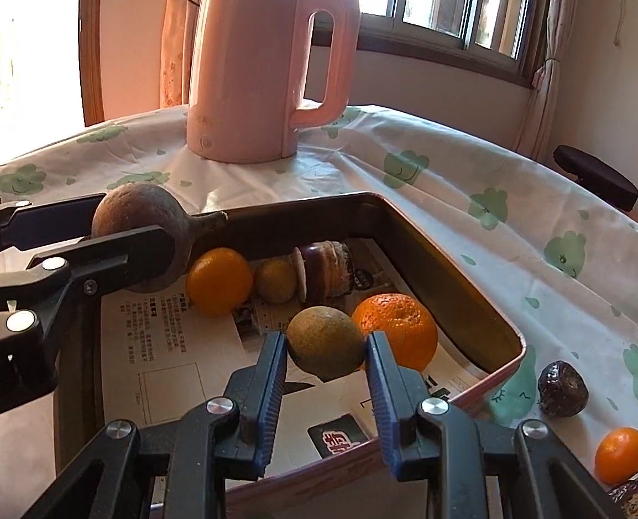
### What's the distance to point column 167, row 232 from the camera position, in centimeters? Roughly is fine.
It's about 12 cm away.

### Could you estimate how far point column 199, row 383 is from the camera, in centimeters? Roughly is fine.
I'd estimate 15 cm.

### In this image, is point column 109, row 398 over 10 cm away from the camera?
Yes

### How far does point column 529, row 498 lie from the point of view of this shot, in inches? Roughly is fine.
Its depth is about 2 in.

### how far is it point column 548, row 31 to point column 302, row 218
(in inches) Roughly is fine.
~90 in

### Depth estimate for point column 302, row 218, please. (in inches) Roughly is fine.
9 in from the camera.

